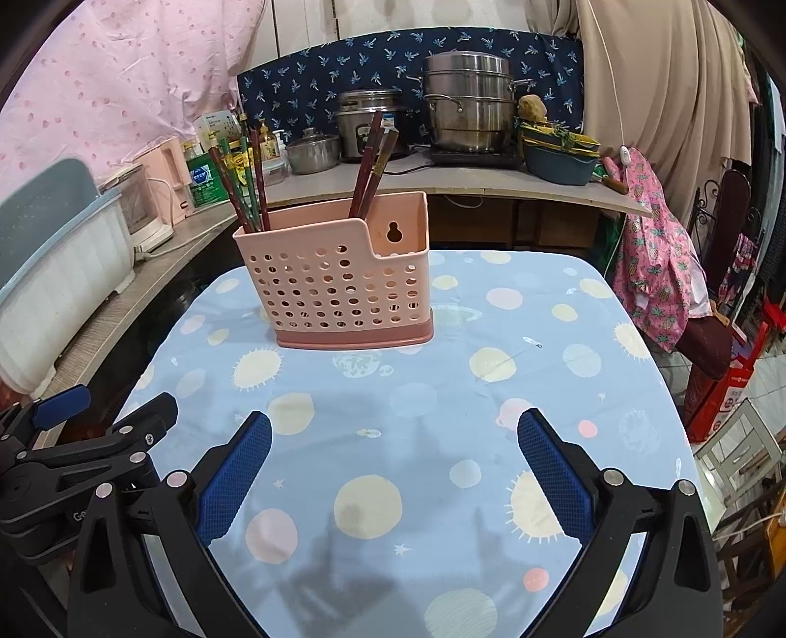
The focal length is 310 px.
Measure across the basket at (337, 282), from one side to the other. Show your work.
Physical size: about 15.9 cm
Opposite edges: (327, 201), (344, 349)
Size in the image = sqrt((344 - 327)^2 + (349 - 201)^2) = 149 px
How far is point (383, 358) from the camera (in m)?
0.313
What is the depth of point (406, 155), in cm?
93.6
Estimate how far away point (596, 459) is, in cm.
19.9
